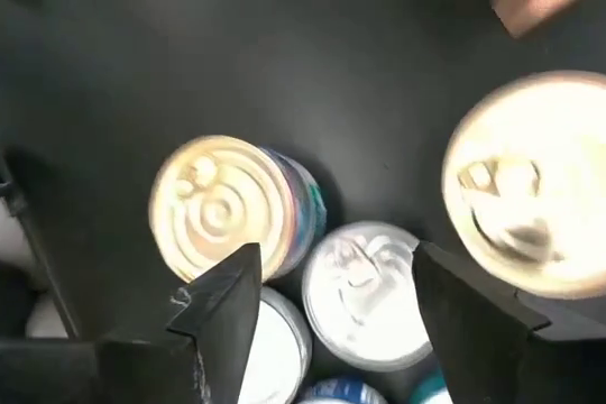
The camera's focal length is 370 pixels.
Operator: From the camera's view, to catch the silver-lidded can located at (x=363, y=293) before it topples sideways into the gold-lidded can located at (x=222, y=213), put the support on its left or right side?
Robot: Left.
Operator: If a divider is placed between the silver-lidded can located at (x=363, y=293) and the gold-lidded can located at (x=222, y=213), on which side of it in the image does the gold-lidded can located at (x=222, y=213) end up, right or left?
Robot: Left.
